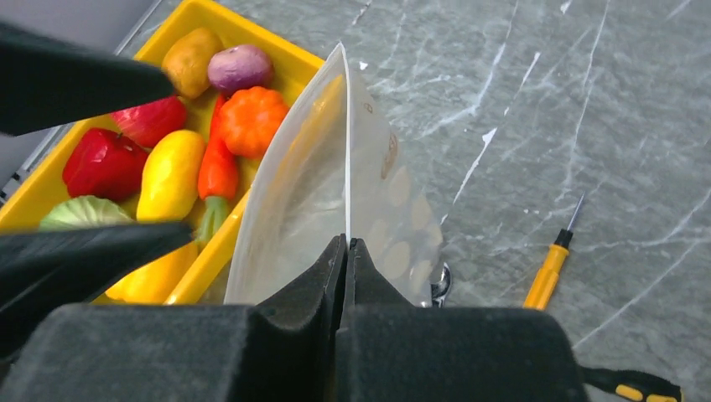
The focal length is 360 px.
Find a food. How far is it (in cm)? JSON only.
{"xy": [189, 54], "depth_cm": 42.6}
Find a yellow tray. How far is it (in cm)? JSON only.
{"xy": [40, 193], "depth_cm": 41.7}
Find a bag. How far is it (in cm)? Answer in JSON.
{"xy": [314, 193], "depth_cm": 18.7}
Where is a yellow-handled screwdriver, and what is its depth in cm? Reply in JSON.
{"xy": [549, 272], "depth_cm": 34.4}
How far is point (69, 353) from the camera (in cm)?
3.1
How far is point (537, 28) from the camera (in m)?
0.43
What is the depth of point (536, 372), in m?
0.03
